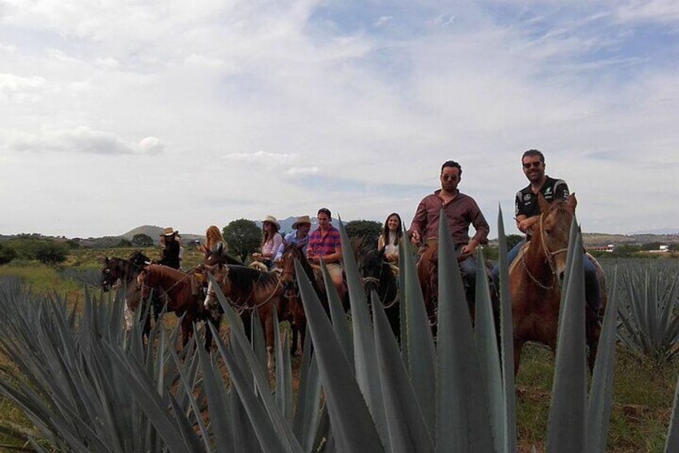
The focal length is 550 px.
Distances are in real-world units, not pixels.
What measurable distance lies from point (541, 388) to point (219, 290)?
5.58 m

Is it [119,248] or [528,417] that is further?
[119,248]

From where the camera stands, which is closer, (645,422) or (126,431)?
(126,431)

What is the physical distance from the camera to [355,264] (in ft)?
2.50

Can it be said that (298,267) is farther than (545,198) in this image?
No

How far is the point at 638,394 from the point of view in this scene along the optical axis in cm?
536

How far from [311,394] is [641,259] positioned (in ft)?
84.7

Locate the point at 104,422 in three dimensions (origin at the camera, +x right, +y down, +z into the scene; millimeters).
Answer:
(-971, 811, 2279)

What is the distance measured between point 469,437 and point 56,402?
2469 millimetres

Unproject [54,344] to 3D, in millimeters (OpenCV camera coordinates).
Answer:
(-1717, 710, 3326)

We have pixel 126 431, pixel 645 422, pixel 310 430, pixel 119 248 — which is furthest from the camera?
pixel 119 248

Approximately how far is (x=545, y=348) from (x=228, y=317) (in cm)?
765

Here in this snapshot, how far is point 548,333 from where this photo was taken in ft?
15.3

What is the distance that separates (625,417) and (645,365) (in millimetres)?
1971

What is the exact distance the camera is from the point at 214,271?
7.54 meters

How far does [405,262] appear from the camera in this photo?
2.61 ft

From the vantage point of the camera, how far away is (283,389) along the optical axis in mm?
1464

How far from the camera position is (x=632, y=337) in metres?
6.82

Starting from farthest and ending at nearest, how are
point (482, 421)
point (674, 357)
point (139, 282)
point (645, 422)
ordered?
1. point (139, 282)
2. point (674, 357)
3. point (645, 422)
4. point (482, 421)

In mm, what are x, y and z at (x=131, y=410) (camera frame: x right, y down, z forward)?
(-828, 734, 2197)

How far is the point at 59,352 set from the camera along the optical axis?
2.68 meters

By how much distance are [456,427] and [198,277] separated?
7954 millimetres

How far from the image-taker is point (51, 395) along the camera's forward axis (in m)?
2.66
